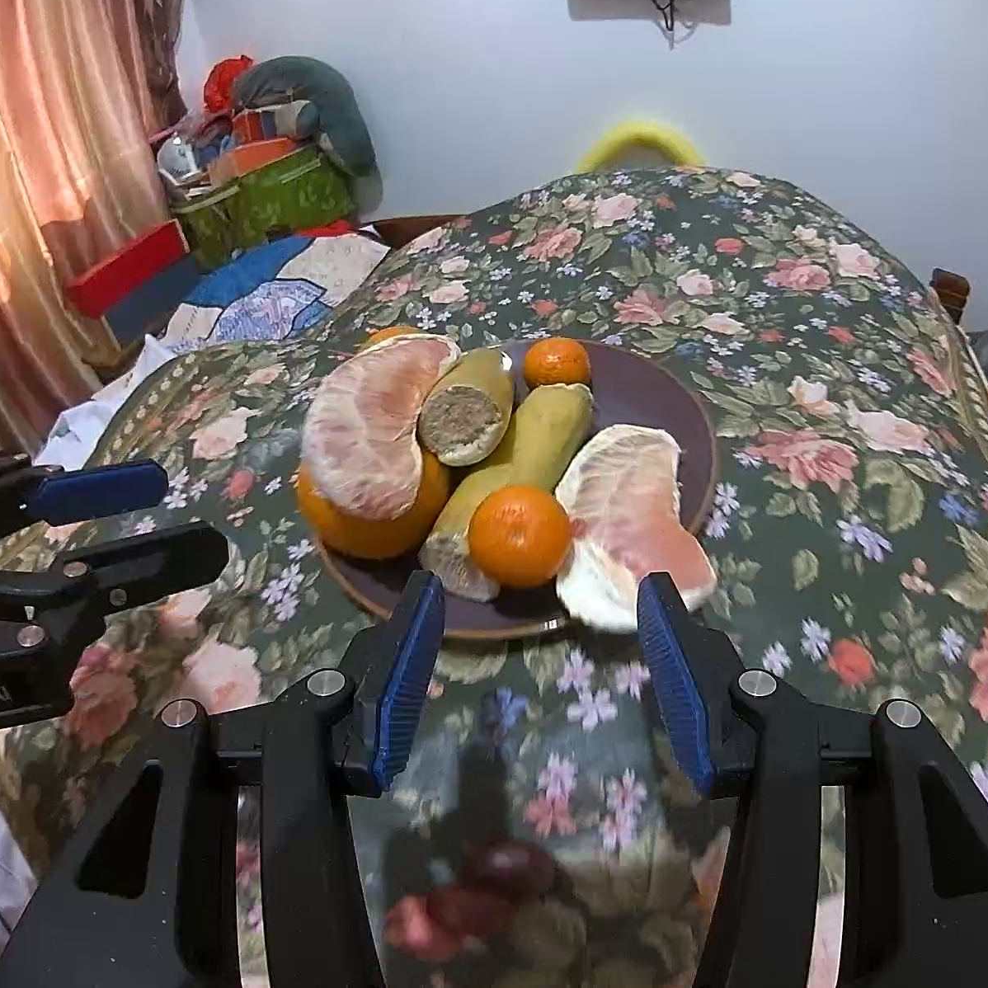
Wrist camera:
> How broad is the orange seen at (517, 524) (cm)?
Around 3.4 cm, I'd say.
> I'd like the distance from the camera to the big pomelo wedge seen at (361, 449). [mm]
Roughly 170 mm from the viewpoint.
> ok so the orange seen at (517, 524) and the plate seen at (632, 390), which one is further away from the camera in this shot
The plate is further away.
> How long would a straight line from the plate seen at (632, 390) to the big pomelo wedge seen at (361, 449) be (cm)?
15.1 cm or so.
